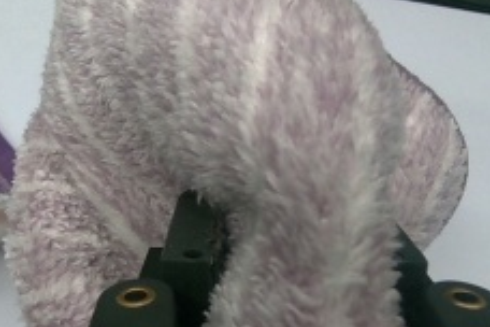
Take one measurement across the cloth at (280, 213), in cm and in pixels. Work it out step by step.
Physical span ≈ 11.2 cm
Edge pixels: (16, 180), (436, 233)
Apparent span = √((436 − 16)² + (233 − 180)²) = 423 px
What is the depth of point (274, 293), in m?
0.066
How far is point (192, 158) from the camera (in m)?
0.087
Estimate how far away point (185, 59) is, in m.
0.085
